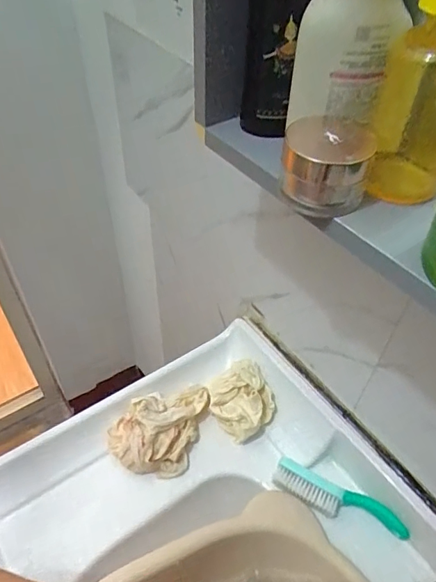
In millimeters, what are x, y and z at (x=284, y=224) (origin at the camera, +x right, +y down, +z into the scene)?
(77, -77, 523)

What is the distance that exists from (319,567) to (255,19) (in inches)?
21.64

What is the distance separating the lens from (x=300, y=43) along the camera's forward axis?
304 millimetres

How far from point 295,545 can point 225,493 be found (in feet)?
0.331

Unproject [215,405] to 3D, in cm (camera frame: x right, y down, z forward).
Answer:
(-0.4, 15.2, 60.0)

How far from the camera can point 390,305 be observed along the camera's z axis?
445 millimetres

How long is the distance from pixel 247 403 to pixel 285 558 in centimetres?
17.9

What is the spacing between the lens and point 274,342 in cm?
65.1

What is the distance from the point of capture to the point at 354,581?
506mm

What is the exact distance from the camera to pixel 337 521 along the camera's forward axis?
53.9 cm

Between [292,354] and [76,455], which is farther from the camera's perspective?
[292,354]

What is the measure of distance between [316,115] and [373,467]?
1.386 ft

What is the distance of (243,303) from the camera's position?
67.7cm

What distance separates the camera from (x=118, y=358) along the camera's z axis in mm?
1404

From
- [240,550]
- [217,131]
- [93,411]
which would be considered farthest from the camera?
[93,411]

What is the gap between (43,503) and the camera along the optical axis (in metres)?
0.545

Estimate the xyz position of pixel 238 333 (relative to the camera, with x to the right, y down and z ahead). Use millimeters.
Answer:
(31, 62, 668)

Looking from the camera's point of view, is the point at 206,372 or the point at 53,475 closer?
the point at 53,475

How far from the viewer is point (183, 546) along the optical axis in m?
0.459

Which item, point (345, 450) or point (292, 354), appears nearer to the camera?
point (345, 450)

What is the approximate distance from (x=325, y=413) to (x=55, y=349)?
102.7 cm

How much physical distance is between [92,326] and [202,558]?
36.47 inches

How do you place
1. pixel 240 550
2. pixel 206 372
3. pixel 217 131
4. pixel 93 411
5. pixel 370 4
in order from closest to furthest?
pixel 370 4 → pixel 217 131 → pixel 240 550 → pixel 93 411 → pixel 206 372
